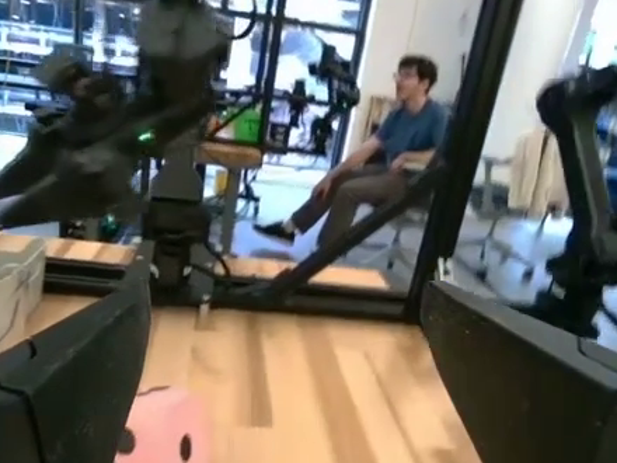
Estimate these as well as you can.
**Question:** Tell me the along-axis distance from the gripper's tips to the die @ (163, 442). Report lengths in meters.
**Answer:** 0.128 m forward.

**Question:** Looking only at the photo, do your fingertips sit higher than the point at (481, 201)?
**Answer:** No.

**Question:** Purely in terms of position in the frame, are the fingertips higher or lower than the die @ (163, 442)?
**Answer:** The fingertips are higher in the frame.

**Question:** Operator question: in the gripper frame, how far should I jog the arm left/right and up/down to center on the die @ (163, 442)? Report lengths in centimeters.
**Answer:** It's 6.8 cm to the left and 17.6 cm down.

